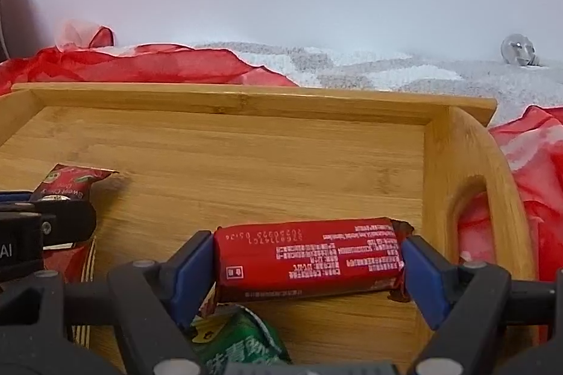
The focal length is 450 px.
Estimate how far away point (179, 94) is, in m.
0.287
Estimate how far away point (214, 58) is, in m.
0.396
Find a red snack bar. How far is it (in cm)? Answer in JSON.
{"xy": [327, 256], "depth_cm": 13.7}
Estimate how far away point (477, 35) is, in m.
0.422
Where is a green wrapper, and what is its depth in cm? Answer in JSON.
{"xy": [229, 335], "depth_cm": 12.2}
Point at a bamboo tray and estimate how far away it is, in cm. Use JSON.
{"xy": [199, 155], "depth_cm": 24.9}
